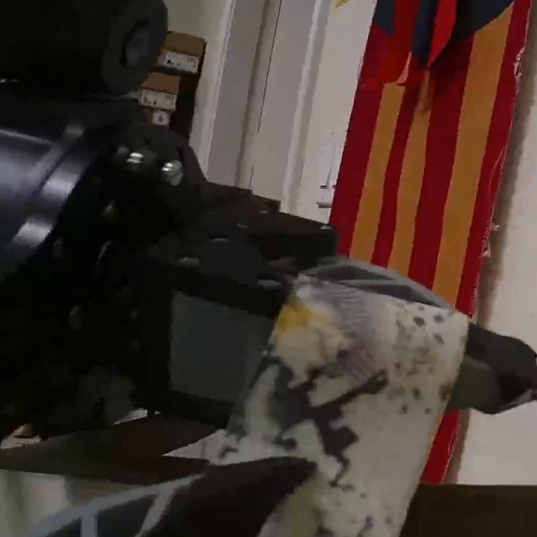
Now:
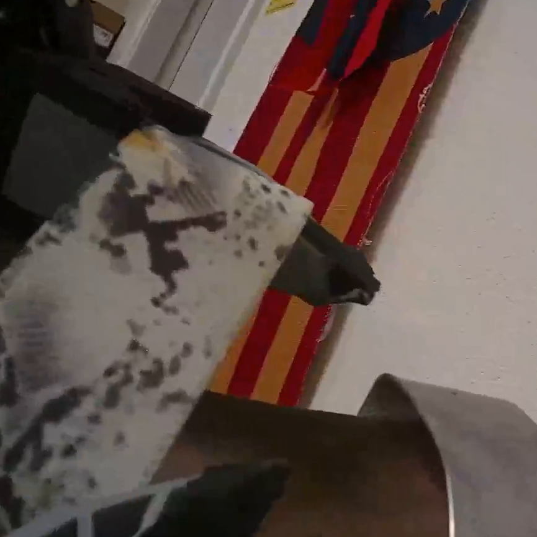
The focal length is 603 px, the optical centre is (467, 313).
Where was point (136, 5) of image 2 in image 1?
[211, 25]
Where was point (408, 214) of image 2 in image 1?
[528, 191]
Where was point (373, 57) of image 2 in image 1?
[455, 31]
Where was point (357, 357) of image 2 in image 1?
hidden
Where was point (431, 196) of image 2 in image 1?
out of view
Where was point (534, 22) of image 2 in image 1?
out of view
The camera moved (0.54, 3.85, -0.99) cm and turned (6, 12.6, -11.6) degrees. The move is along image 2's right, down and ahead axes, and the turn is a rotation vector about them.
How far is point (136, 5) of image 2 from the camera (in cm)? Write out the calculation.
In image 1: (211, 25)
Lens distortion: too large to triangulate
Estimated depth ≈ 178.7 cm
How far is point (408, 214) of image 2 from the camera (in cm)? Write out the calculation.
In image 1: (528, 191)
Lens distortion: small
With the camera's turn undone = (528, 191) rotated by (-6, -12.6, 11.6) degrees = (412, 257)
Disparity in y = 257 − 214 = 43 px
Pixels from centre = 257 − 313 = -56 px
Depth = (focal length × move down − pixels from centre × move ahead) ÷ disparity = (603 × 3.85 − (-56) × (-0.99)) ÷ 43 = (2321.55 − 55.44) ÷ 43 = 2266.11 ÷ 43 = 52.7 cm
